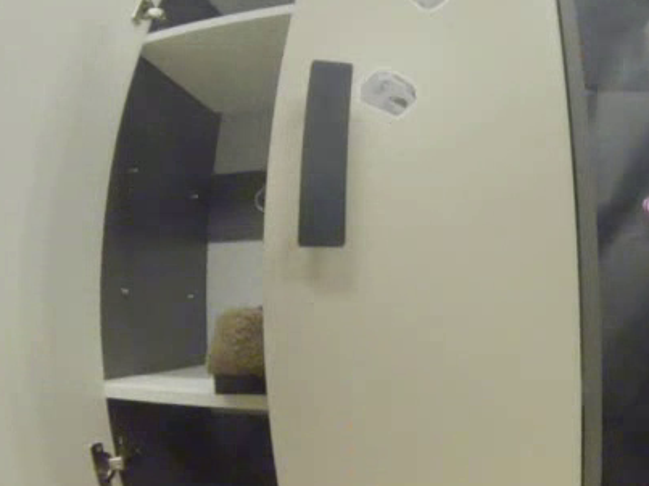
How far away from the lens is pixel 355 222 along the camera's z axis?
1.235ft

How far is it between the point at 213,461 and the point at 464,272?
1.763 feet

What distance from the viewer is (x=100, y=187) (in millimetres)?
544

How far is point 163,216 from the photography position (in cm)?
68.0

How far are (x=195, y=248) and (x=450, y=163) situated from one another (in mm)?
474

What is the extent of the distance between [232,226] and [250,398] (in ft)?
1.307

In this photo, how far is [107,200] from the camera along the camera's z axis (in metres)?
0.557

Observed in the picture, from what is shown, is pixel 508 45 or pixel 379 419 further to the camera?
pixel 508 45

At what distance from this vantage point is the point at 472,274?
37.4cm

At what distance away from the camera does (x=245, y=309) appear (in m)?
0.458

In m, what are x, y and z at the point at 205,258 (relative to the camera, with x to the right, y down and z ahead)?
(-0.186, 0.022, 0.787)

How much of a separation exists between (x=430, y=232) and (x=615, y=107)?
0.803 meters

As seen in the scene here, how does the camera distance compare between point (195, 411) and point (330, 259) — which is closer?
point (330, 259)

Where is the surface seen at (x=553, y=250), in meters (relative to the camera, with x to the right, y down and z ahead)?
(0.181, 0.004, 0.383)

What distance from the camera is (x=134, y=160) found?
2.004ft

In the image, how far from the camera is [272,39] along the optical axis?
0.601 metres

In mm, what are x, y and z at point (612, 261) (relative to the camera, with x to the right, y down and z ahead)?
(526, 31, 846)

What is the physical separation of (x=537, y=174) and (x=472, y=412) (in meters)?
0.224

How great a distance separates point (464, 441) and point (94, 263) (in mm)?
427

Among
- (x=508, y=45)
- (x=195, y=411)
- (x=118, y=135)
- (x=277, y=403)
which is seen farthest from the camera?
(x=195, y=411)

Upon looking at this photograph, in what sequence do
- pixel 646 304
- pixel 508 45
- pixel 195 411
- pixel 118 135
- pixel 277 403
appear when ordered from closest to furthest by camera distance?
pixel 277 403 → pixel 508 45 → pixel 118 135 → pixel 195 411 → pixel 646 304

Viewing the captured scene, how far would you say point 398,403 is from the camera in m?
0.352

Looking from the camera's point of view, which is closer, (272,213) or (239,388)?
(272,213)
